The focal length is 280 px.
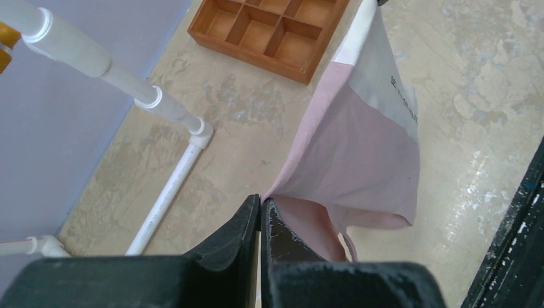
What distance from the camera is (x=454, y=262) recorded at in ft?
1.35

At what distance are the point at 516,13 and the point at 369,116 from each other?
1.511ft

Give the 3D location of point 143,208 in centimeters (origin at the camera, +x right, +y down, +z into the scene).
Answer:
(-26.5, 10.6, 55.2)

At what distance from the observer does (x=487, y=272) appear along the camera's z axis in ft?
1.31

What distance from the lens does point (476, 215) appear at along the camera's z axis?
1.363 feet

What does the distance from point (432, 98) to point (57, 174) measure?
0.71 metres

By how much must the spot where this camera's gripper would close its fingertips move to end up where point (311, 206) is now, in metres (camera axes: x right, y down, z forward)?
(0.032, 0.011, 0.044)

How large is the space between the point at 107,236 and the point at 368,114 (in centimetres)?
57.9

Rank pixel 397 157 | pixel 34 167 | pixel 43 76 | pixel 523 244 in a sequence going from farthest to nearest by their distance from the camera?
pixel 34 167, pixel 43 76, pixel 523 244, pixel 397 157

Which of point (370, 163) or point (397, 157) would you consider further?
point (397, 157)

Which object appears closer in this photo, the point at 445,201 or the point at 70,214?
the point at 445,201

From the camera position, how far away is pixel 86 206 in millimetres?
585

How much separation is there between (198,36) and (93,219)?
434 mm

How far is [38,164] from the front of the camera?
1.649 feet

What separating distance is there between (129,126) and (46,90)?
15.9 centimetres

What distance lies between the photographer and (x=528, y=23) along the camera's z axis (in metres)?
0.45

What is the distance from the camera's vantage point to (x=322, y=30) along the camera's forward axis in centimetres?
47.9

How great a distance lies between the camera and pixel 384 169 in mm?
239

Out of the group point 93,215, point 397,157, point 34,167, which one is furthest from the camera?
point 93,215

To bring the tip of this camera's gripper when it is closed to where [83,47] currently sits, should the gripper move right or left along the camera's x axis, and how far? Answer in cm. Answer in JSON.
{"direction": "left", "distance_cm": 17.9}

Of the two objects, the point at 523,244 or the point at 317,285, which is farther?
the point at 523,244

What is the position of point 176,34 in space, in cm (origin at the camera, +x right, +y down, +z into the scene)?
(-22.1, -26.9, 61.2)

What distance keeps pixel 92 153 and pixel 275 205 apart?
608 mm

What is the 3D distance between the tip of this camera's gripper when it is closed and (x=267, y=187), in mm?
353

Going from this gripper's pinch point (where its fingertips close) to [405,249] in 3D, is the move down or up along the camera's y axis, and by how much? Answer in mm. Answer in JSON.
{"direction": "down", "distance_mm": 122}

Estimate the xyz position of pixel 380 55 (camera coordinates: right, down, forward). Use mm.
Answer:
(74, -70, 194)

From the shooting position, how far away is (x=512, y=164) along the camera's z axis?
416 millimetres
